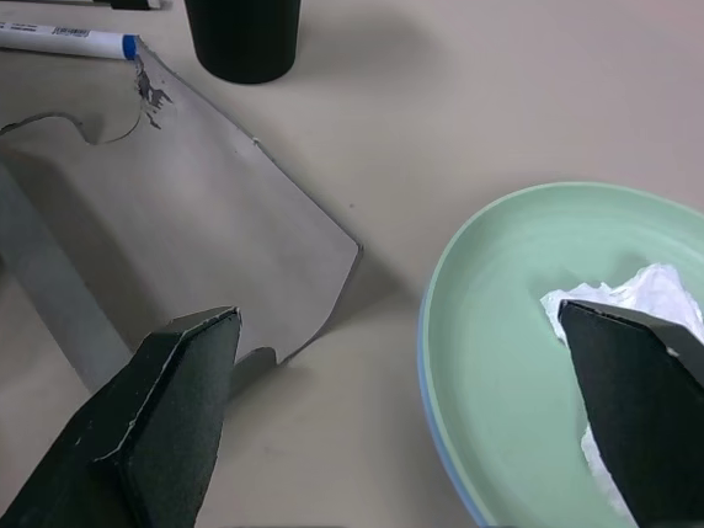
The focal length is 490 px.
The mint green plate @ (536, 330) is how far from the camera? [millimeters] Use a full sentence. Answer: From where the picture was taken, the mint green plate @ (536, 330) is about 207 mm away.
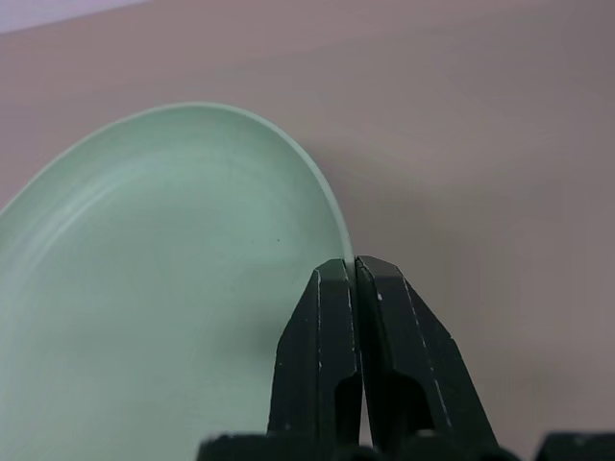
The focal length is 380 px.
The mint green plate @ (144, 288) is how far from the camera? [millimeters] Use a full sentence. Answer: From where the picture was taken, the mint green plate @ (144, 288) is about 151 mm away.
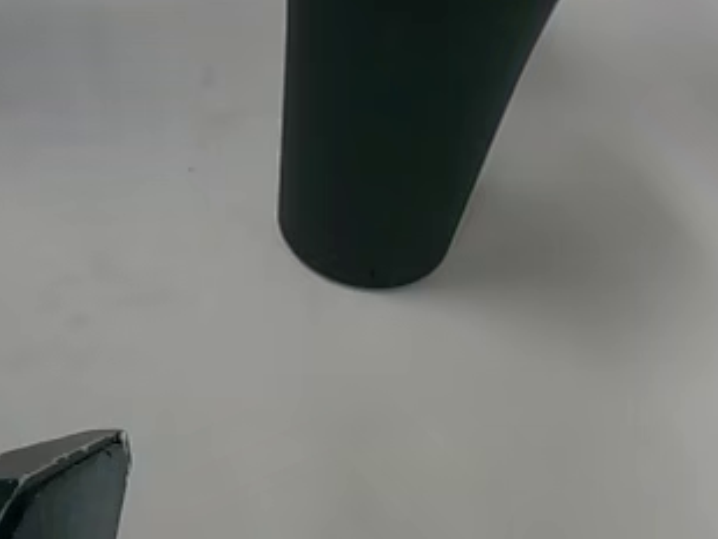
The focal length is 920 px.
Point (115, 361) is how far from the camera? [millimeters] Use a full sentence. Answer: From where the picture was taken, point (115, 361) is about 251 mm away.
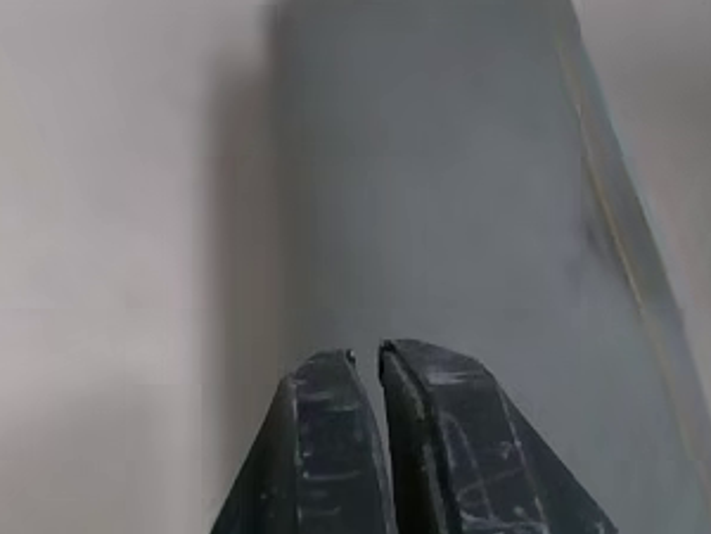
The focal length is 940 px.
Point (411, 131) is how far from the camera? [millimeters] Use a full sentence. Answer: From where the picture was taken, point (411, 131) is about 162 mm away.
